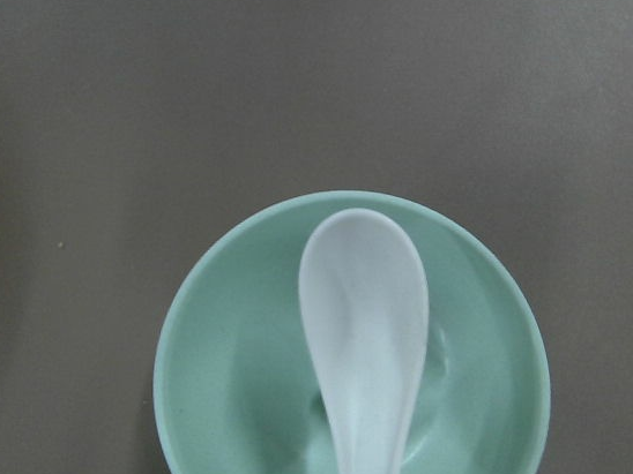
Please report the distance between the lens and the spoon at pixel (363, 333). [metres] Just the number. 0.164
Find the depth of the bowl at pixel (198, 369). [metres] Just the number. 0.204
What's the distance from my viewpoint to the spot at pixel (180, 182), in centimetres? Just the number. 25.2
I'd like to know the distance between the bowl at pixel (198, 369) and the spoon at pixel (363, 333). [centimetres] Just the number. 7.5
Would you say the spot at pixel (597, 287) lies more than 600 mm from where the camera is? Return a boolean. False
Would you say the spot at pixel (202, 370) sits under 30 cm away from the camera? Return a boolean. True
